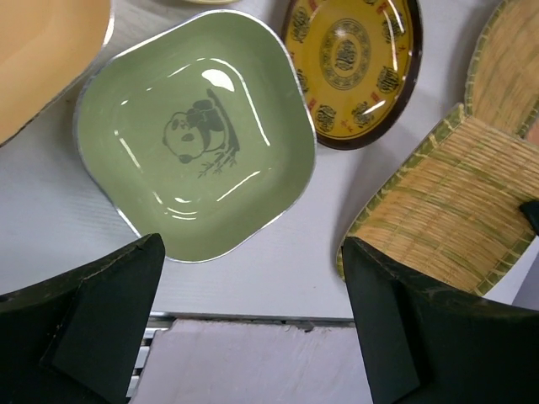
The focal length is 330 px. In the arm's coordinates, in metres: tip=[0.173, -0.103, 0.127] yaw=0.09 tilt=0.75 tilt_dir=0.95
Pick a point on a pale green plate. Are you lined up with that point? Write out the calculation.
Pale green plate: pixel (195, 139)
Going straight down, the gripper lands at: (177, 184)
Gap right in the image ≈ 0.016 m
Gap up in the image ≈ 0.031 m
Image right, in the arm's axes = (cos(yaw), sin(yaw)) = (cos(0.09), sin(0.09)) = (0.996, 0.090)
Image up, in the arm's axes = (-sin(yaw), cos(yaw)) = (-0.090, 0.996)
Move = gap right × image right + gap up × image up = 0.016 × (0.996, 0.090) + 0.031 × (-0.090, 0.996) = (0.013, 0.032) m
Goal = tip + move = (0.173, -0.103) + (0.013, 0.032) = (0.186, -0.071) m
Length of the move = √(0.013² + 0.032²) = 0.035 m
Lined up (within 0.02 m)? 0.035 ≥ 0.02, so no
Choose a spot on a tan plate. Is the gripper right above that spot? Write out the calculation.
Tan plate: pixel (42, 50)
Going straight down, the gripper lands at: (177, 184)
Gap right in the image ≈ -0.068 m
Gap up in the image ≈ 0.085 m
Image right, in the arm's axes = (cos(yaw), sin(yaw)) = (cos(0.09), sin(0.09)) = (0.996, 0.090)
Image up, in the arm's axes = (-sin(yaw), cos(yaw)) = (-0.090, 0.996)
Move = gap right × image right + gap up × image up = -0.068 × (0.996, 0.090) + 0.085 × (-0.090, 0.996) = (-0.075, 0.079) m
Goal = tip + move = (0.173, -0.103) + (-0.075, 0.079) = (0.098, -0.024) m
Length of the move = √((-0.075)² + 0.079²) = 0.109 m
Lined up (within 0.02 m)? 0.109 ≥ 0.02, so no
